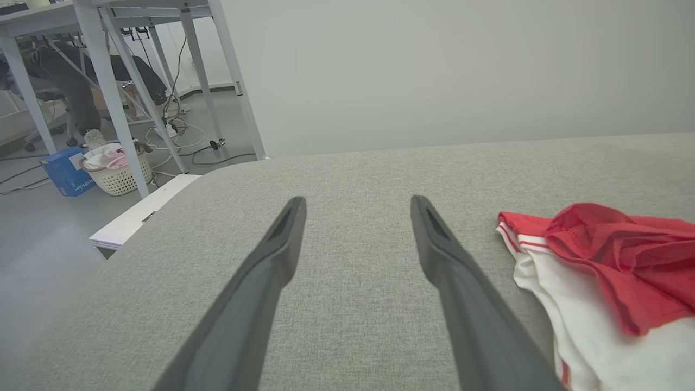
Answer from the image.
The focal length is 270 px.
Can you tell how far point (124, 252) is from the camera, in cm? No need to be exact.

33 centimetres.

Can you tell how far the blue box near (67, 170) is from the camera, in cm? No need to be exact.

124 centimetres.

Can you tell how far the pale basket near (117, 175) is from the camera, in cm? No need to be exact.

117 centimetres.

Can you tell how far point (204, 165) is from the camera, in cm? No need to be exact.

141 centimetres.

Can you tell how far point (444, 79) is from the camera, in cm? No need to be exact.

60 centimetres.

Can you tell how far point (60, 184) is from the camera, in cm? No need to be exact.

127 centimetres.

